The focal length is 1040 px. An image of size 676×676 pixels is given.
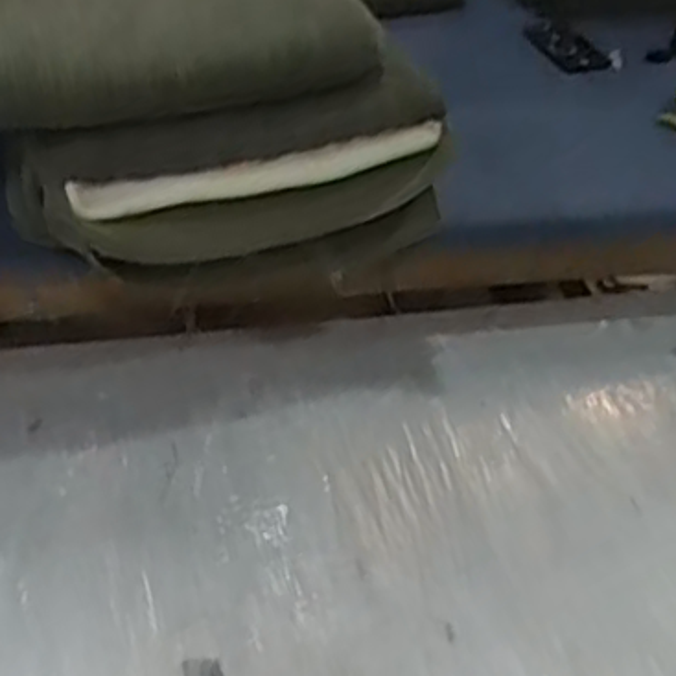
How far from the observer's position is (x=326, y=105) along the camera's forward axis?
3.570 feet

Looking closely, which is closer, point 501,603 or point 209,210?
point 501,603

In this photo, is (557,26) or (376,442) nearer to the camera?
(376,442)

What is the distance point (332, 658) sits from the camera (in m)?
0.91

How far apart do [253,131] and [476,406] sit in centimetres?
40.2

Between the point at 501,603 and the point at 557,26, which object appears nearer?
the point at 501,603

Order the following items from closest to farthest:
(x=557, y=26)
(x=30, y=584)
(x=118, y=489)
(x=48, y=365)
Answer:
(x=30, y=584) → (x=118, y=489) → (x=48, y=365) → (x=557, y=26)

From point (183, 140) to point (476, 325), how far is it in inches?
18.98

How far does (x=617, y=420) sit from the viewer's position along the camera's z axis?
120.0 cm

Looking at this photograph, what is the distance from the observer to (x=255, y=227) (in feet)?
3.68

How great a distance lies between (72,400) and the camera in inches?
46.95

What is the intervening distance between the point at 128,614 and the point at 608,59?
1124mm

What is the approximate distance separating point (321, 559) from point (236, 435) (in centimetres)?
18.9

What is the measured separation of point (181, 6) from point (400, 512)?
0.59 m

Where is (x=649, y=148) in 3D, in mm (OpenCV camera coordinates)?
(460, -279, 1560)

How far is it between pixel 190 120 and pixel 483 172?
1.03 meters

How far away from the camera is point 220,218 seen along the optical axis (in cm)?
109.9

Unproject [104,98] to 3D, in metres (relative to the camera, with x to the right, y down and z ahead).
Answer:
(-0.221, -0.225, 0.993)

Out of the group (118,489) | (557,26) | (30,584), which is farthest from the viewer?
(557,26)

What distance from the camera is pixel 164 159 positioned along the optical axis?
1.06 meters

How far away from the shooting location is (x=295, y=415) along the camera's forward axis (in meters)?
1.16

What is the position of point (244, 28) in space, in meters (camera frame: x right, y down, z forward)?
(-0.097, -0.319, 1.095)

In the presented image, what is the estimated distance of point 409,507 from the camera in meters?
1.07
